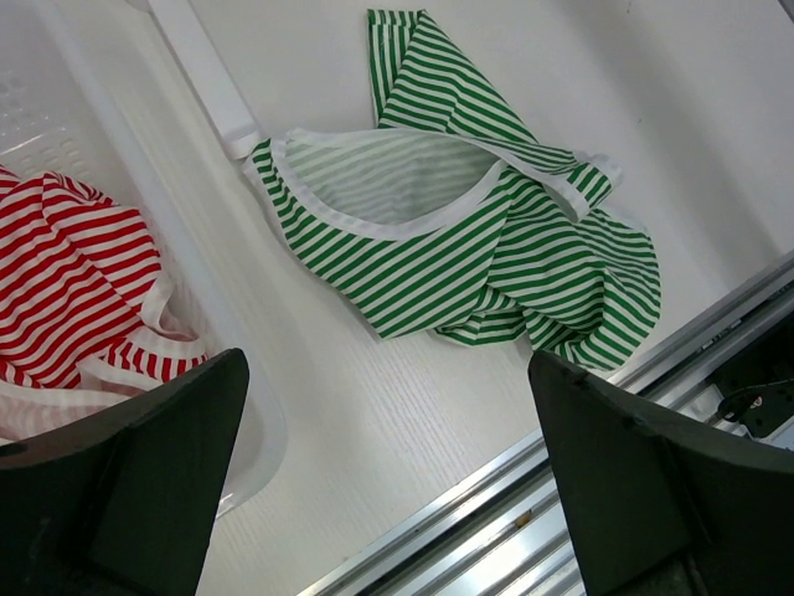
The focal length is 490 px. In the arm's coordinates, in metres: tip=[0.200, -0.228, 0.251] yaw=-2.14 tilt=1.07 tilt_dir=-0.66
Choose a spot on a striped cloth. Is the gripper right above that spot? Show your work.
Striped cloth: at (455, 226)
Going straight down, the gripper lands at: (343, 385)
Error right in the picture ≈ 0.074 m
Error up in the picture ≈ 0.115 m
Picture right, in the arm's axes = (cos(yaw), sin(yaw)) = (cos(-2.14), sin(-2.14)) = (-0.539, -0.842)
Picture up, in the arm's axes = (-sin(yaw), cos(yaw)) = (0.842, -0.539)
Move = error right × picture right + error up × picture up = 0.074 × (-0.539, -0.842) + 0.115 × (0.842, -0.539) = (0.057, -0.124) m
Target = tip + move = (0.200, -0.228) + (0.057, -0.124) = (0.257, -0.352) m
Distance to move = √(0.057² + (-0.124)²) = 0.136 m
Lined up (within 0.02 m)? 0.136 ≥ 0.02, so no
